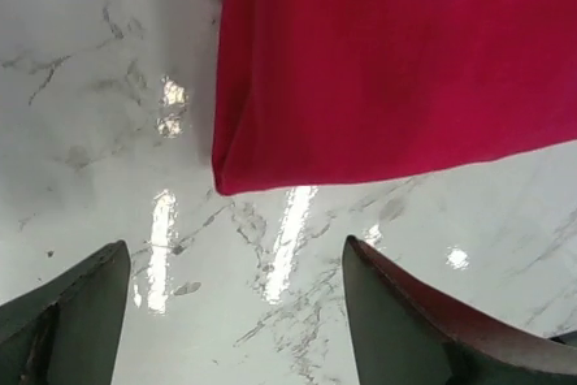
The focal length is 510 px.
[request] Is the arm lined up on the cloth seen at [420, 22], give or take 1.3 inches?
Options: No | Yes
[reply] No
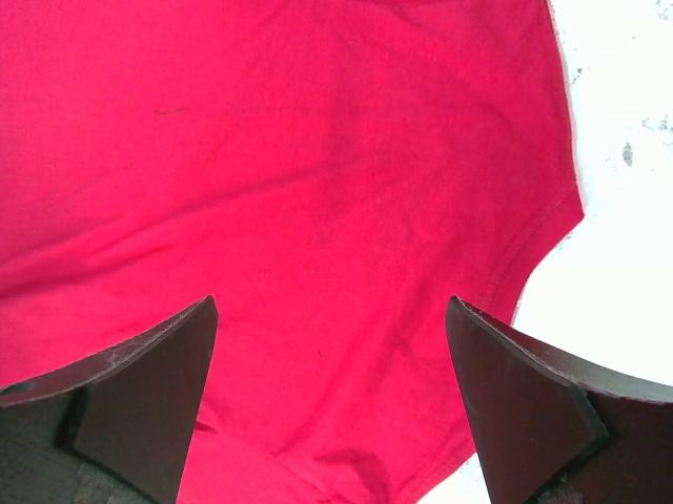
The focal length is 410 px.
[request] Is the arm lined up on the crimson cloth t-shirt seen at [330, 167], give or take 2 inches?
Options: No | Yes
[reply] No
